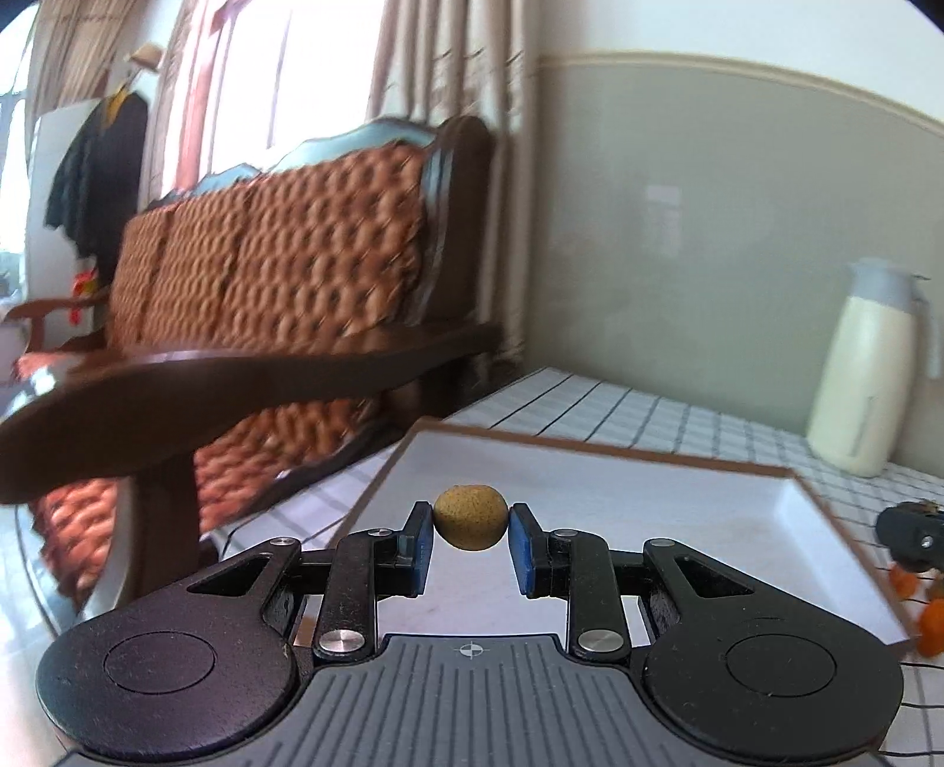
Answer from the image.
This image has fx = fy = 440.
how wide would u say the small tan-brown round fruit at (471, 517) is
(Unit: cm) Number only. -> 2.3
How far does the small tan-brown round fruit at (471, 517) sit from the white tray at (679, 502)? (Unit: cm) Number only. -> 26.4
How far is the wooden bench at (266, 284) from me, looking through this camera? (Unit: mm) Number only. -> 735
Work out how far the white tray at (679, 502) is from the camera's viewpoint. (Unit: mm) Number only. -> 327
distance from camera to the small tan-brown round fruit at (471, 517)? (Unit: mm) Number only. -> 130
